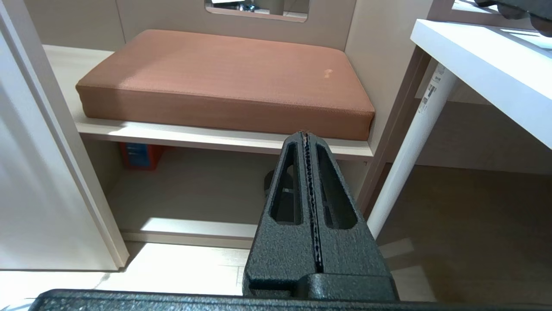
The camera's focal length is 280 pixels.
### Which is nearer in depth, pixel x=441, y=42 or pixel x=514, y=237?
Of pixel x=441, y=42 and pixel x=514, y=237, the one in front from the camera's view is pixel x=441, y=42.

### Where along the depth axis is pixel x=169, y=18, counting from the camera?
In camera coordinates, pixel x=169, y=18 has a depth of 35.0 inches.

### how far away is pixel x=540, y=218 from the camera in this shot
The range from the camera to pixel x=540, y=218 is 42.8 inches.

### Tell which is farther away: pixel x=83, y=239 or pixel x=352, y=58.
Checking pixel x=83, y=239 against pixel x=352, y=58, the farther from the camera turns out to be pixel x=352, y=58.

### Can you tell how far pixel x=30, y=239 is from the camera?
The estimated depth of pixel x=30, y=239 from the camera is 27.2 inches.

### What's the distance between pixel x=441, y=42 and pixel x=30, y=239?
The straight-line distance between pixel x=441, y=42 and pixel x=30, y=239 is 38.3 inches.

